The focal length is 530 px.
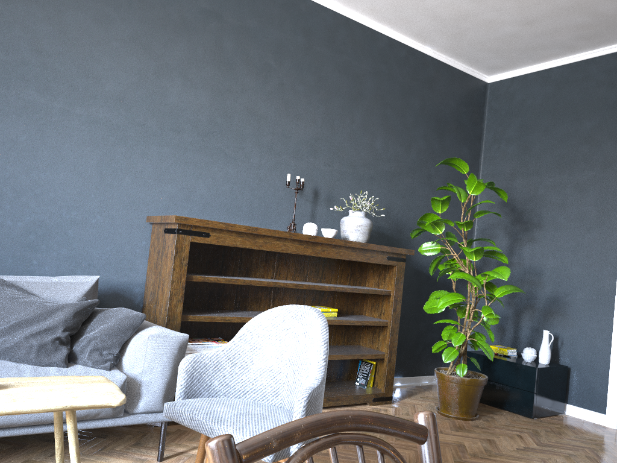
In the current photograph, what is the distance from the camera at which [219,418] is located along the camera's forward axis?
1881 millimetres

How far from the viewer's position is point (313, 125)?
4.05 m

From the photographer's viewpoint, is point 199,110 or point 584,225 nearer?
point 199,110

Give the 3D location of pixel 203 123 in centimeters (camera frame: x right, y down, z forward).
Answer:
(-69, -76, 352)

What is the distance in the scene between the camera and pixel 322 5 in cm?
407

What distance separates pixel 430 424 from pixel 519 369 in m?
3.81

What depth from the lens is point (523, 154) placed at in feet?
16.1

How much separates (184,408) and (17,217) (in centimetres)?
163

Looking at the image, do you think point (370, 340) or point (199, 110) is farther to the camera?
point (370, 340)

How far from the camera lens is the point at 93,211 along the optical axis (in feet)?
10.3

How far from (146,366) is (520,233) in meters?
3.63

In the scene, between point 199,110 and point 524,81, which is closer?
point 199,110

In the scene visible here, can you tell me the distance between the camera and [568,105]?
460 centimetres

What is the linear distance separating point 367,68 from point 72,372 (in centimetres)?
321

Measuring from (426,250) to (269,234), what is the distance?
154cm

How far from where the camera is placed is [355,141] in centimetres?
430

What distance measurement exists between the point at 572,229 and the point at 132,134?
3526 mm

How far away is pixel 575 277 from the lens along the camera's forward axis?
14.4 feet

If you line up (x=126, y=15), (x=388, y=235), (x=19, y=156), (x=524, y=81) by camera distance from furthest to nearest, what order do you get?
(x=524, y=81) > (x=388, y=235) > (x=126, y=15) > (x=19, y=156)

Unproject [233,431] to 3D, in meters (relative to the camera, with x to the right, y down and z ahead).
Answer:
(-0.25, 0.64, 1.78)

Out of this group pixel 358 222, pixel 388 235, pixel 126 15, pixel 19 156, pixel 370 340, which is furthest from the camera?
pixel 388 235

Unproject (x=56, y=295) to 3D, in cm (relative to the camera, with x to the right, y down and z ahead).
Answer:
(-126, 28, 268)

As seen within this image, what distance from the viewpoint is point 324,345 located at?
1.97m
